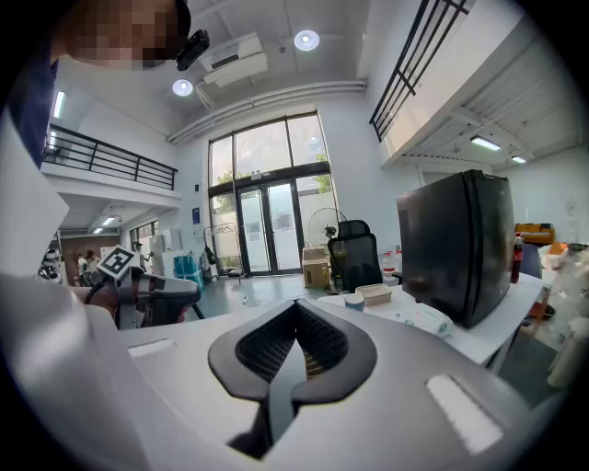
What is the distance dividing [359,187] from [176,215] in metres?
5.28

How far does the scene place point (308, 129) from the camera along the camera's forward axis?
10.724ft

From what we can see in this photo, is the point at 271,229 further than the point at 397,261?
Yes

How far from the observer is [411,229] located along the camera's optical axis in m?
0.48

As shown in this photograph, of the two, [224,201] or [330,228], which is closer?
[330,228]

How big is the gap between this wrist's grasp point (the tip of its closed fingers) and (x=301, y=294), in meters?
2.44

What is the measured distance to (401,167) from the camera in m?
2.68

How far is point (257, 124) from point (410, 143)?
3.94 m

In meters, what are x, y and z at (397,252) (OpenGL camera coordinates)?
(2.092, -0.420, -2.520)

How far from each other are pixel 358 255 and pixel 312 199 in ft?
7.76

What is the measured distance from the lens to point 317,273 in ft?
8.22

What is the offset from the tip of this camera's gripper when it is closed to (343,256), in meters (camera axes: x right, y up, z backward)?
(0.422, -0.157, -1.074)

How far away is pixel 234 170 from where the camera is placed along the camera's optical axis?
3.57m

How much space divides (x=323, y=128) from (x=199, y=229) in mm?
4263

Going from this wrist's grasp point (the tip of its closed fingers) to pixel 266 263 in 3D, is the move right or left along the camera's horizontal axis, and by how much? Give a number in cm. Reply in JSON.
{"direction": "left", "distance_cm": 78.1}

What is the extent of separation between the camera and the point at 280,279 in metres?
3.22

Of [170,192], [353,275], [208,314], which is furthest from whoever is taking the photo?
[170,192]

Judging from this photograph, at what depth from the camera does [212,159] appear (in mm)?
3704

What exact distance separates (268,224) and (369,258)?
2.75 meters

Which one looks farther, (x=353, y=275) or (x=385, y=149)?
(x=385, y=149)

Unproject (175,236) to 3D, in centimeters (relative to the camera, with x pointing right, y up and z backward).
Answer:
(-367.3, -13.7, -344.0)

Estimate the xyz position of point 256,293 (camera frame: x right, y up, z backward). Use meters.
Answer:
(-0.789, -1.208, -2.544)

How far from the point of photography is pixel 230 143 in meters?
3.60

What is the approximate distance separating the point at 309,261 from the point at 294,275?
874mm

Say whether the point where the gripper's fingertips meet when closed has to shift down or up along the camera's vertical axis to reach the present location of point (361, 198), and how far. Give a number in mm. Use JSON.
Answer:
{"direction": "up", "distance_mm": 811}

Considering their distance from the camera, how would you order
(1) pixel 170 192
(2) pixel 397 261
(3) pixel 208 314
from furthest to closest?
(1) pixel 170 192 → (2) pixel 397 261 → (3) pixel 208 314

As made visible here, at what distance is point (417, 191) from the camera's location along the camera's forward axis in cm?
41.4
